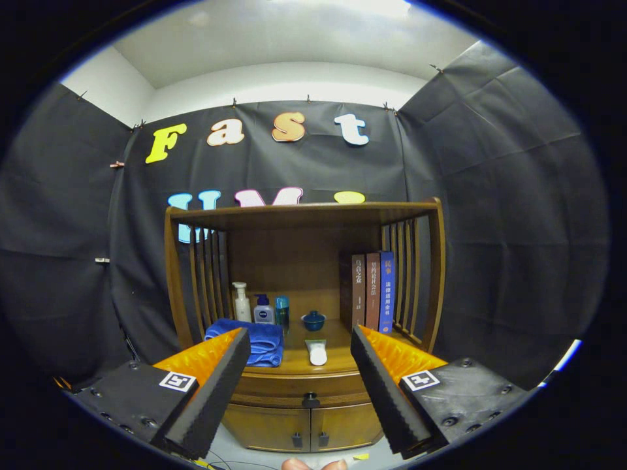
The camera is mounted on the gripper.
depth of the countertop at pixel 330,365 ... 37.9 cm
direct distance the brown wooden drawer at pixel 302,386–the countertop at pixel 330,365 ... 8.3 cm
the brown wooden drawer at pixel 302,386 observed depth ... 33.5 cm
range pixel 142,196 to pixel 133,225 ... 20.6 cm
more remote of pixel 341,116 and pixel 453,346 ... pixel 341,116
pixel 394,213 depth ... 45.3 cm
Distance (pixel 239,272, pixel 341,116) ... 117.7 cm
